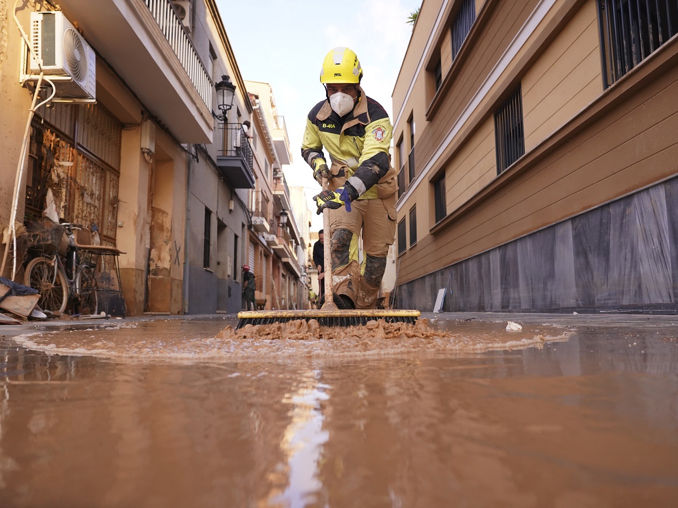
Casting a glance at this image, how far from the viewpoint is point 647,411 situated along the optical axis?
0.56m

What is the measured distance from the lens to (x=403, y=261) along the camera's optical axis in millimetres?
15416

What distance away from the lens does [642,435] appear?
452mm

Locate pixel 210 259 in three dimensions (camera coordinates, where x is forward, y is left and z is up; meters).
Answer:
(10.97, 3.06, -0.12)

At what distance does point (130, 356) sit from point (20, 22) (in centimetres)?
461

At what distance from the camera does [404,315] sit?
1.98 meters

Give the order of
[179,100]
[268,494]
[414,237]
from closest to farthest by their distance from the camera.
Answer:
1. [268,494]
2. [179,100]
3. [414,237]

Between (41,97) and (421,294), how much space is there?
970 centimetres

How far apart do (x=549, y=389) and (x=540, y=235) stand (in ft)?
17.5

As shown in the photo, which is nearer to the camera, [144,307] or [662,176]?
[662,176]

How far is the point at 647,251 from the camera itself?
3.67 metres

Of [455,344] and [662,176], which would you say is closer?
[455,344]

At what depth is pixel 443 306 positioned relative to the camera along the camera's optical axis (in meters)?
9.86

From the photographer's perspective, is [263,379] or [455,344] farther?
[455,344]

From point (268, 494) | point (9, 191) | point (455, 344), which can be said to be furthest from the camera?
point (9, 191)

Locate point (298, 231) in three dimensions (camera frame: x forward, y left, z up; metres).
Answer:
(39.60, 3.49, 1.95)

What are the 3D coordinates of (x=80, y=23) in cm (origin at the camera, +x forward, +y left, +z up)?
(527, 296, 264)

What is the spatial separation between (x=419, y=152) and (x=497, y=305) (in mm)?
7029

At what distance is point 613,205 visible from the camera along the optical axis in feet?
13.6

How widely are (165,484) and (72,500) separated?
0.06m

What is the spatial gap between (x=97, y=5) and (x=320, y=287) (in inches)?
156

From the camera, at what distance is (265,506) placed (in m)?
0.30

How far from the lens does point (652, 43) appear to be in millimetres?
3925
